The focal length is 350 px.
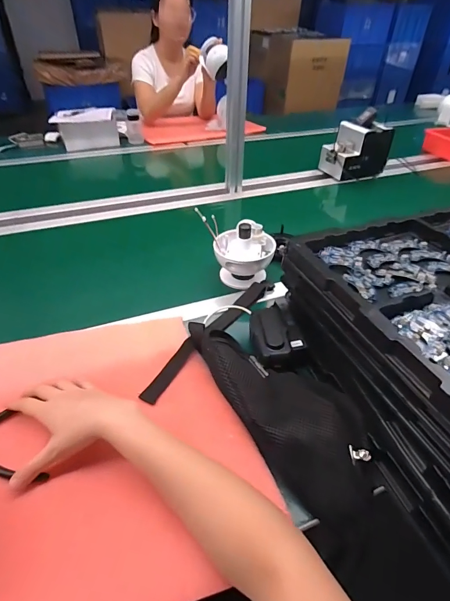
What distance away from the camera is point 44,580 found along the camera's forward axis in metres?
0.335

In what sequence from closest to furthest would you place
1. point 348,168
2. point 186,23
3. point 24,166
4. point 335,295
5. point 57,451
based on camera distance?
point 57,451
point 335,295
point 348,168
point 24,166
point 186,23

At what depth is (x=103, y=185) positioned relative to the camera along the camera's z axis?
1.394 meters

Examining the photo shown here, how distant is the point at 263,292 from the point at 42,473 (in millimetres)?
434

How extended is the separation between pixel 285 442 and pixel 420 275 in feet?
0.987

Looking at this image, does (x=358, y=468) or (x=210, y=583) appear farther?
(x=358, y=468)

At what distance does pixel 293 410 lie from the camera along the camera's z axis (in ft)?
1.425

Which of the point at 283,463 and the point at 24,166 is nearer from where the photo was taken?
the point at 283,463

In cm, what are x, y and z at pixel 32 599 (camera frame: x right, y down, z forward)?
(-17.7, 27.5, 32.3)

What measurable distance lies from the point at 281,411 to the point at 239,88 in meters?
0.798

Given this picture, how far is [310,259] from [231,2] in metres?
0.667

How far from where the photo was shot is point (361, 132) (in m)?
1.066

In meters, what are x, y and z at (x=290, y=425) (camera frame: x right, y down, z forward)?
(0.079, 0.149, 0.418)

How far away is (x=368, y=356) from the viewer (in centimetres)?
42.1

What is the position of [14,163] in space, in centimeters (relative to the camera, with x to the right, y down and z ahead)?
(-76.6, -49.7, 127.8)

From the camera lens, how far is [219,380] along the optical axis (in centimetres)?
46.5

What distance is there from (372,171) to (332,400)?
0.943 meters

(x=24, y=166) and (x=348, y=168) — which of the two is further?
(x=24, y=166)

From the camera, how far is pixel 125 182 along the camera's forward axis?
1.447m

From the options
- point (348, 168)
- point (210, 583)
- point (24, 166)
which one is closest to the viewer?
point (210, 583)

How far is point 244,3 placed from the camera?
0.774m

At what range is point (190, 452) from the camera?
38.4 centimetres

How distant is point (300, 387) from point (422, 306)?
18.8 cm
